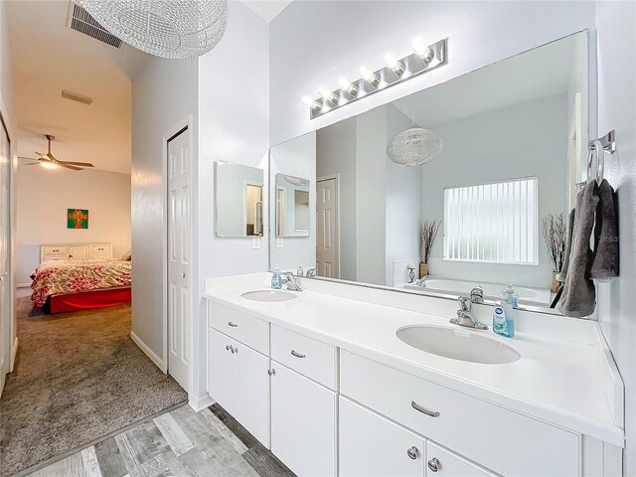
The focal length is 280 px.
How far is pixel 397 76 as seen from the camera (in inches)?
60.9

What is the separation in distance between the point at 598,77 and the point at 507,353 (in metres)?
1.02

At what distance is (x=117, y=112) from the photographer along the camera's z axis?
415cm

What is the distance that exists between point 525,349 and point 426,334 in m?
0.37

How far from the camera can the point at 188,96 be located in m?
2.04

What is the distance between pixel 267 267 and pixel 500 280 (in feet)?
5.43

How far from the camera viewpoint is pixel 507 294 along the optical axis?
1.22 metres

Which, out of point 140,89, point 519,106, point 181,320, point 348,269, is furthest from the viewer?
point 140,89

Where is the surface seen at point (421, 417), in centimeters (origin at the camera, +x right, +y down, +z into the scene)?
(33, 57, 89)

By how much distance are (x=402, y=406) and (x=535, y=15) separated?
1.58m

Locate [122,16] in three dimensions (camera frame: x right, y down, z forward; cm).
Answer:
(-78, -89, 112)

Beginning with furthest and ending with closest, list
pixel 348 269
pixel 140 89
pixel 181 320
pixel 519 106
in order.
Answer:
pixel 140 89
pixel 181 320
pixel 348 269
pixel 519 106

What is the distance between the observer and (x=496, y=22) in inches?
47.7

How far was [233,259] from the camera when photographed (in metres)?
2.12

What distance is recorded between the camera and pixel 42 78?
3203 mm

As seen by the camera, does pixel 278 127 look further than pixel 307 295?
Yes

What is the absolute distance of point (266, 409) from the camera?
1454mm

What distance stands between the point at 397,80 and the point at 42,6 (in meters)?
2.83

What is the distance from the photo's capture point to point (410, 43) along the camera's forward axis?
147 cm

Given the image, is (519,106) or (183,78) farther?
(183,78)

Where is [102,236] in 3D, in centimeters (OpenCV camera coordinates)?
(-565, -7, 734)

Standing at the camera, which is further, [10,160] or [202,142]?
[10,160]

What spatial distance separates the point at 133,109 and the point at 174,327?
99.1 inches
